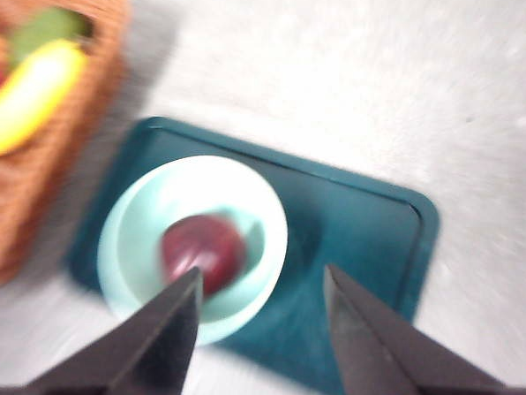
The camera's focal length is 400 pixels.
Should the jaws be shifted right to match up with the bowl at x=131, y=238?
No
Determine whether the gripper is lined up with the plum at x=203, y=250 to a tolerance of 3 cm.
No
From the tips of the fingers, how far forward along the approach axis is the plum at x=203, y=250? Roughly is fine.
About 12 cm
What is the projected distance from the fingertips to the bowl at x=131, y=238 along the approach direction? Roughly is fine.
About 14 cm
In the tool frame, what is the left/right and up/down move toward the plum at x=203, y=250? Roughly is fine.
Left 4 cm; down 6 cm
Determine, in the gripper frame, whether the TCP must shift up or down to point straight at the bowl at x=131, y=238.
Down
